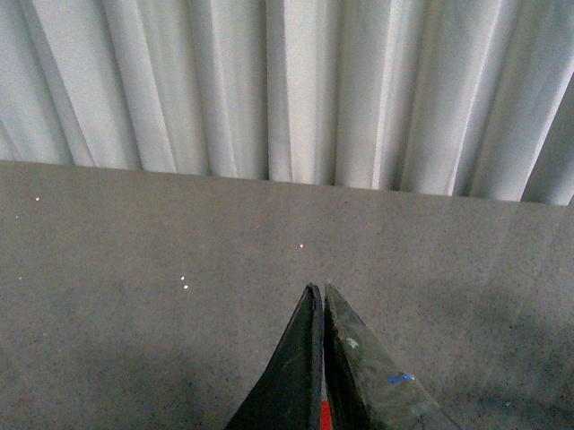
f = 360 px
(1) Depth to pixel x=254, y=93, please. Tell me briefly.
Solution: Around 25.3 inches.
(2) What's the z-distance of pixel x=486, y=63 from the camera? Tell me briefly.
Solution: Approximately 21.9 inches.
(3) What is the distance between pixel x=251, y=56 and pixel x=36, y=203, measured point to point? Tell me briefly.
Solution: My estimate is 18.9 inches.
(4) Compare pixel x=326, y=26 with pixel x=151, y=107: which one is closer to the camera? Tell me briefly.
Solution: pixel x=326, y=26
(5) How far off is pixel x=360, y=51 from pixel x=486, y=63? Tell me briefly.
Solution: Looks like 7.8 inches.
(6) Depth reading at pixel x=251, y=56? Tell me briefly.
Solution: It's about 23.9 inches away.
